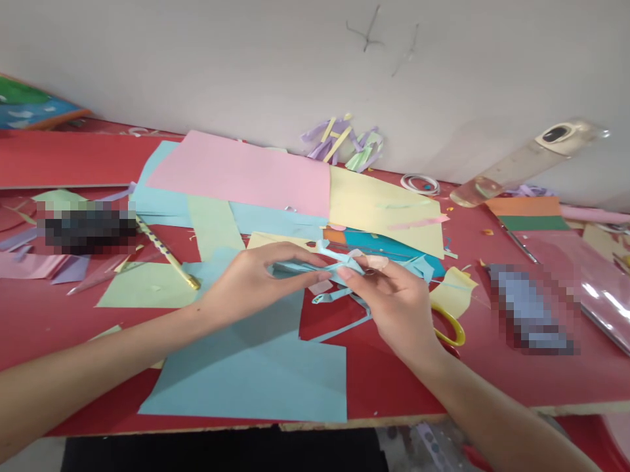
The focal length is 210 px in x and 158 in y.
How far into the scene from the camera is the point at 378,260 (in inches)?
8.39

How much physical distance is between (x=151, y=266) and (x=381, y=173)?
525 mm

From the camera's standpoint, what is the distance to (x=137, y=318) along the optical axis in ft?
0.680

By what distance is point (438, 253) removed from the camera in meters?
0.394

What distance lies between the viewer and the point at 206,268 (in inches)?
10.05

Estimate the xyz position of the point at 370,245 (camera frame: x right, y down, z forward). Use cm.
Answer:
(9.3, 2.0, 35.7)

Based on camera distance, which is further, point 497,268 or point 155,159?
point 497,268

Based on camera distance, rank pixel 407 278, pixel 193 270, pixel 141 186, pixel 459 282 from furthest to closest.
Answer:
pixel 459 282 > pixel 141 186 > pixel 193 270 > pixel 407 278

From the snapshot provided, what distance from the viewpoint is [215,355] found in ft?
0.670

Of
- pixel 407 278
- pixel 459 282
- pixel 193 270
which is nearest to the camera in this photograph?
pixel 407 278

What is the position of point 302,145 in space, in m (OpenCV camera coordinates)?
(-0.029, -0.261, 0.443)

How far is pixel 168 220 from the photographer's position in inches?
10.95

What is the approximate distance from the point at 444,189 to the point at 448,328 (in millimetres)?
430

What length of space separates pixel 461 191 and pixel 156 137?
0.663m

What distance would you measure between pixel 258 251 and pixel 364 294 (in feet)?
0.367

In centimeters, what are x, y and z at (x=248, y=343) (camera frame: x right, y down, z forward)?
(-7.2, 15.5, 21.9)

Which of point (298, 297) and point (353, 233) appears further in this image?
point (353, 233)

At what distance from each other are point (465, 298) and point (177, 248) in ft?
1.409

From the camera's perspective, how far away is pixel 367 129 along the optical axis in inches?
16.56

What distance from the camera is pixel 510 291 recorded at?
382 mm

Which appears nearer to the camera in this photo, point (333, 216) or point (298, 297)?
point (298, 297)

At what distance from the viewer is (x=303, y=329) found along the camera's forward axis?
24.4 cm

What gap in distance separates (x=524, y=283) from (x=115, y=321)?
1.927 feet
